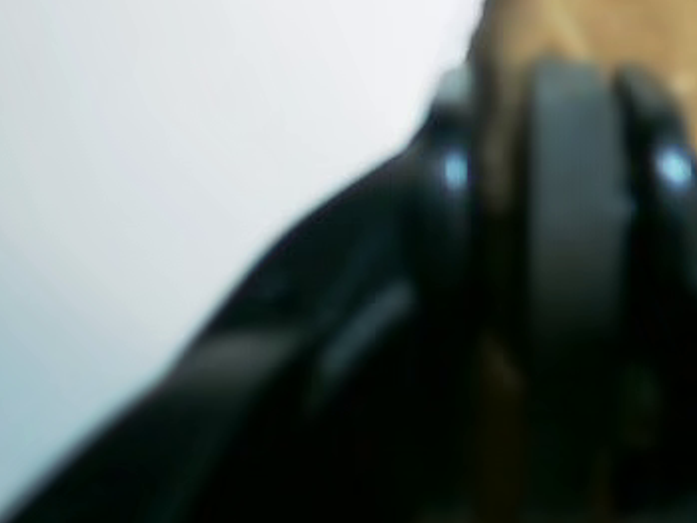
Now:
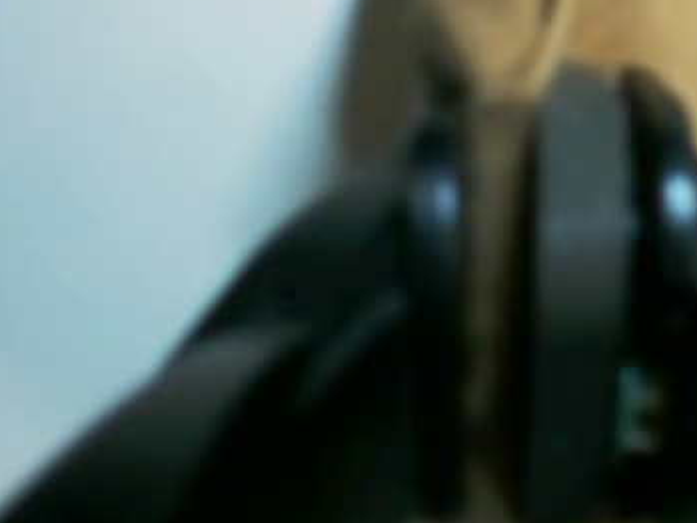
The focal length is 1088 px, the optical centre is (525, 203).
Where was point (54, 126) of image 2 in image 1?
[97, 379]
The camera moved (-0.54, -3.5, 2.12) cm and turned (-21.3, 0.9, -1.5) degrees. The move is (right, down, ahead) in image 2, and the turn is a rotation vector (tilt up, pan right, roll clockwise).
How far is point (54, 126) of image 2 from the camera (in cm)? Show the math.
Same point in image 1: (97, 379)
Lens distortion: small
With the camera's turn undone = (97, 379) rotated by (21.3, -0.9, 1.5) degrees = (73, -42)
Parallax in y = -42 - 126 = -168 px
Pixels from centre = -42 - 203 = -245 px
Depth = (focal length · move down - pixels from centre · move ahead) / parallax = (1088 · (-3.5) - (-245) · 2.12) / (-168) = (-3808 - (-519.4)) / (-168) = -3288.6 / (-168) = 19.6 cm
